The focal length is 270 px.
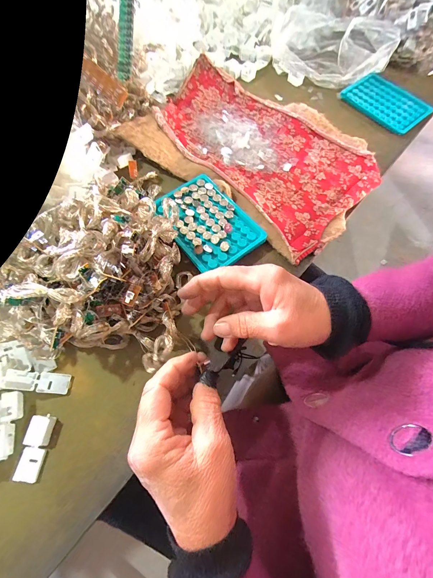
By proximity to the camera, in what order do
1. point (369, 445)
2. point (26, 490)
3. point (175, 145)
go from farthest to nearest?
point (175, 145)
point (26, 490)
point (369, 445)

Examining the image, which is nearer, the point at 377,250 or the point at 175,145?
the point at 175,145

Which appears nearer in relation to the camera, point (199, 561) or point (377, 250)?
point (199, 561)

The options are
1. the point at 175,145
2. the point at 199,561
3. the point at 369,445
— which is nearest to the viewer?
the point at 199,561

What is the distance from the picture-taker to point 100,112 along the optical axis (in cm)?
36.5

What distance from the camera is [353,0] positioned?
0.509 meters

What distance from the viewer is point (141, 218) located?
286 mm

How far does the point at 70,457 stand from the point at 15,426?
0.061m

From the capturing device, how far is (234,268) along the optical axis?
24.3cm

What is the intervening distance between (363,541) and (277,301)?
16.4 cm

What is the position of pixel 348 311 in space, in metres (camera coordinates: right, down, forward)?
(0.111, 0.019, 0.222)

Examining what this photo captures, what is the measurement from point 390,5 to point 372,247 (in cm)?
87.9

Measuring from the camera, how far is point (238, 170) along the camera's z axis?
1.270 feet

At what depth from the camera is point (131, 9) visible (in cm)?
37.6

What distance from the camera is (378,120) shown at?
1.449 ft

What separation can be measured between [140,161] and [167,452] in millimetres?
388

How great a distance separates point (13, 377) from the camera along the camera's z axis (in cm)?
25.8

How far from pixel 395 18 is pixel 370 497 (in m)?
0.695

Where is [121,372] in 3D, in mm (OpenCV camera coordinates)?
(-101, 89, 282)

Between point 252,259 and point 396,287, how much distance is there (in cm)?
16.1

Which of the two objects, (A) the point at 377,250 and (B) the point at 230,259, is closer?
(B) the point at 230,259

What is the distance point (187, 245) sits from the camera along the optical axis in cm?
32.5

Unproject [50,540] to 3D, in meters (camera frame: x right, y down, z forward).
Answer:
(-0.143, 0.216, 0.225)
